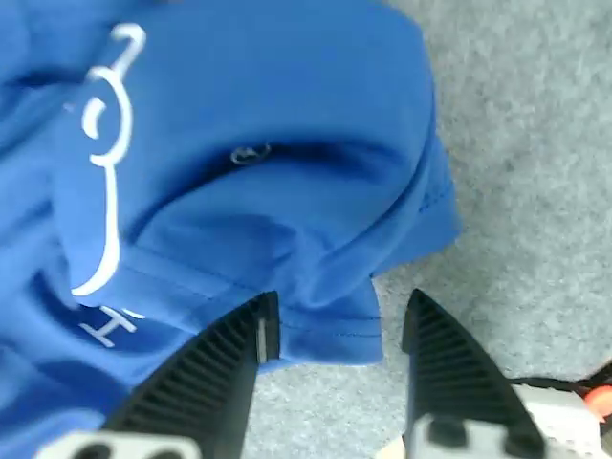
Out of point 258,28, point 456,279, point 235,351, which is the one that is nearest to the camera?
point 235,351

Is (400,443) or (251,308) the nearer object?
(251,308)

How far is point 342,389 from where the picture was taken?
0.241 metres

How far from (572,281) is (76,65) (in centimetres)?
24.8

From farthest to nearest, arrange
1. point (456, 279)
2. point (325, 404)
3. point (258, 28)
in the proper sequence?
point (325, 404)
point (456, 279)
point (258, 28)

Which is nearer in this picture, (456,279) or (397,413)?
(456,279)

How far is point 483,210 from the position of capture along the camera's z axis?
0.206m

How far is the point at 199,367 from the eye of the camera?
0.323 feet

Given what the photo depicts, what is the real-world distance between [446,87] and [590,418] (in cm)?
19.5

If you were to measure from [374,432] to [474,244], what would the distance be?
125mm

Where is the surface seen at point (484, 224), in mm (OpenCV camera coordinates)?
(87, -3, 208)

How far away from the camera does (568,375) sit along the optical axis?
0.243m

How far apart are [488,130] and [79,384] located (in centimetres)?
22.5

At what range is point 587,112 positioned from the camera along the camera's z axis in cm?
18.8

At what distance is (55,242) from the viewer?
0.190 meters

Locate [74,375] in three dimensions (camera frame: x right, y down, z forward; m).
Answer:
(-0.111, 0.070, 0.209)

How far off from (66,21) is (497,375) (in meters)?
0.184

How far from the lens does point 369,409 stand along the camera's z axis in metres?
0.246

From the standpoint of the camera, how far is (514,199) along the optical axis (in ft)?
0.668

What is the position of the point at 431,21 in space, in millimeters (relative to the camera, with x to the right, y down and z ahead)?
(51, -84, 174)

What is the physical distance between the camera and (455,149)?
19.4cm

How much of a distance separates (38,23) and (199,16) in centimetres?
6.3

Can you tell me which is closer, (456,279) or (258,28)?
(258,28)
